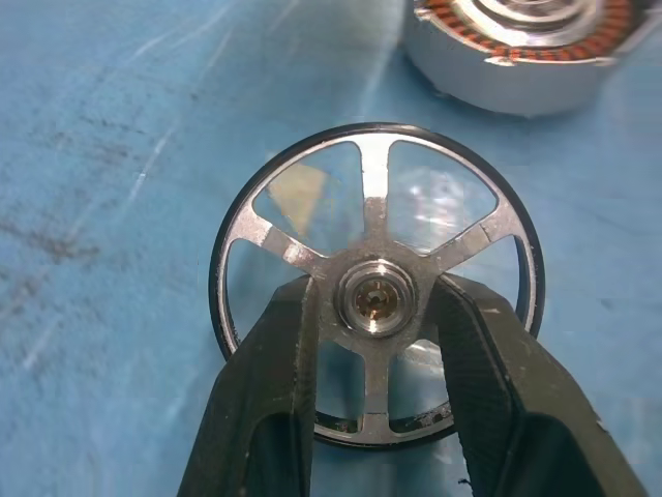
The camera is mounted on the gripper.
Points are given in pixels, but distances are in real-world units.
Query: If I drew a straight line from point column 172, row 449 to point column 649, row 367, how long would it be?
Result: 15 centimeters
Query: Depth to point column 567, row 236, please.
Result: 14 centimeters
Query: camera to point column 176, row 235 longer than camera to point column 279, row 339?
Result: yes
